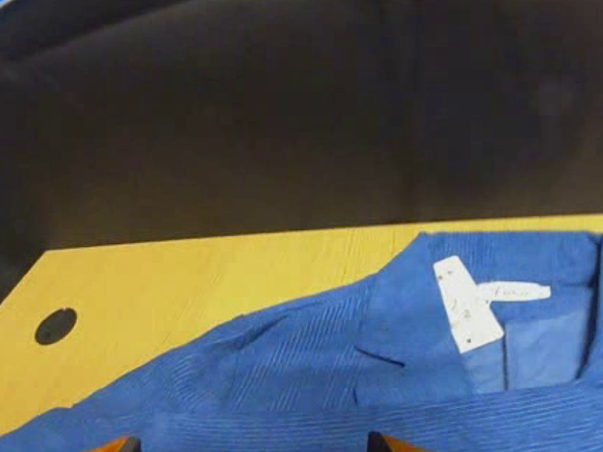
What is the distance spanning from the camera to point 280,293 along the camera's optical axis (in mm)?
369

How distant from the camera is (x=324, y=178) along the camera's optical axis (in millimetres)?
387

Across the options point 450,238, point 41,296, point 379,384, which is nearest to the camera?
point 379,384

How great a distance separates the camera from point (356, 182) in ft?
1.260

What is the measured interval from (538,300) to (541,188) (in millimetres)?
116

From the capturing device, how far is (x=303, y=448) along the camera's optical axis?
0.748ft

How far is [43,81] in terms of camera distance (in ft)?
1.115

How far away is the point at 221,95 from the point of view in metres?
0.341

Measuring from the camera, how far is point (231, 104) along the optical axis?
0.346 meters

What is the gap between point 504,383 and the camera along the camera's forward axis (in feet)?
0.788

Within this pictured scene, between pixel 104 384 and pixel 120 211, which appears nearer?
pixel 104 384

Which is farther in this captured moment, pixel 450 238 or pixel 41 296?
pixel 41 296

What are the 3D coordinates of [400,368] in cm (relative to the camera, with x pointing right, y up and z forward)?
(6.4, -10.0, 27.0)

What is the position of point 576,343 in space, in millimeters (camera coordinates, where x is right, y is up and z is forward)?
(181, -78, 247)

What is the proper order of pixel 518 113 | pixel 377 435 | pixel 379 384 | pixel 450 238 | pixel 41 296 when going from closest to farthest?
pixel 377 435 < pixel 379 384 < pixel 518 113 < pixel 450 238 < pixel 41 296

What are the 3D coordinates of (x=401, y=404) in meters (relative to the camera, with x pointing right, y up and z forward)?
(0.061, -0.115, 0.243)

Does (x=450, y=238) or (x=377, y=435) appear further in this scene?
(x=450, y=238)

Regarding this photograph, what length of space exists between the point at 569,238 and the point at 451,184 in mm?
111

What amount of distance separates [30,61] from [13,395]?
33.8 cm

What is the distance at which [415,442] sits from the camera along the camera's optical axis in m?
0.216

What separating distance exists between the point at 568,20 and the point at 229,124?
0.909 feet

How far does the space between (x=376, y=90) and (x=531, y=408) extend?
258mm

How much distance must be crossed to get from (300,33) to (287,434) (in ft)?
0.967
